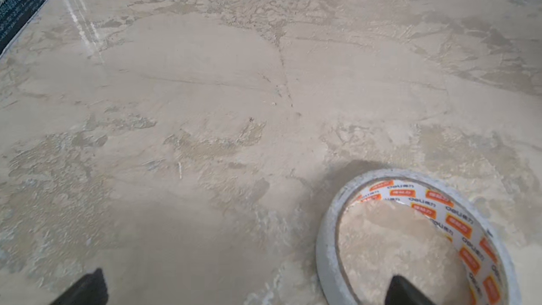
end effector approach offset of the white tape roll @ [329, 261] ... 3.7 cm
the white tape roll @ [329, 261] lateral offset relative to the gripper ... right 4.3 cm
